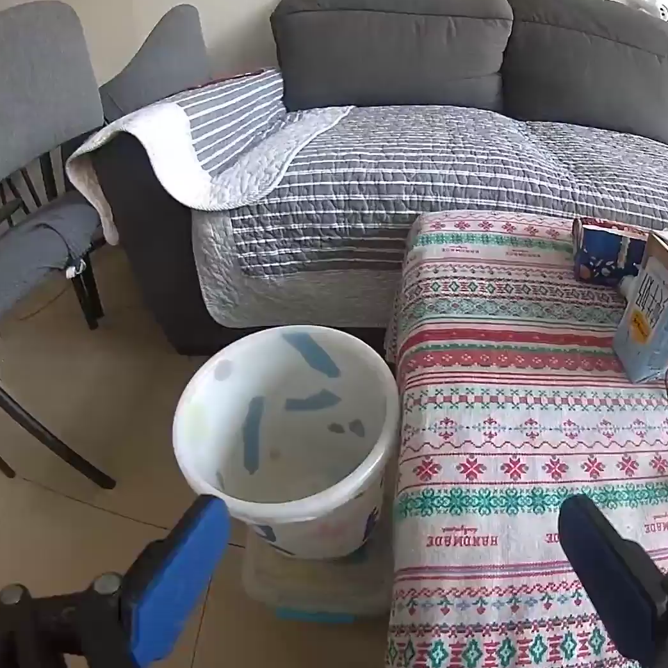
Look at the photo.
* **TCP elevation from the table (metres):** 0.096
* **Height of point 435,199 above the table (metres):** 0.016
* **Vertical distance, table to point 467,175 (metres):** 0.046
